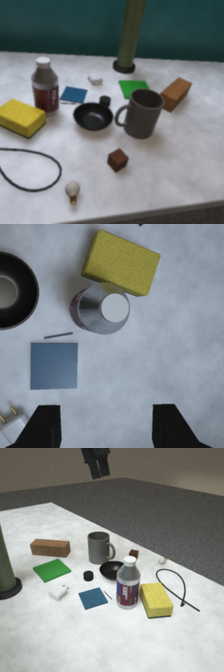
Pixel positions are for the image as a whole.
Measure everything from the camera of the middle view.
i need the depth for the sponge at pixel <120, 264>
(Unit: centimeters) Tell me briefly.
Along the camera's viewing axis, the sponge at pixel <120, 264> is 41.9 cm out.

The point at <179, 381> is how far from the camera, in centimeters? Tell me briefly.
In camera coordinates, the point at <179, 381> has a depth of 50.2 cm.

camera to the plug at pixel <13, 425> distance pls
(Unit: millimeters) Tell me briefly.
The plug at pixel <13, 425> lies at roughly 411 mm from the camera.

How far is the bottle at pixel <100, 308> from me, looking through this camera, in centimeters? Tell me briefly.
The bottle at pixel <100, 308> lies at roughly 31.2 cm from the camera.

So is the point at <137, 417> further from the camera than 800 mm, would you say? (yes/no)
No.

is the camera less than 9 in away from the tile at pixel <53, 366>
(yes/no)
No.

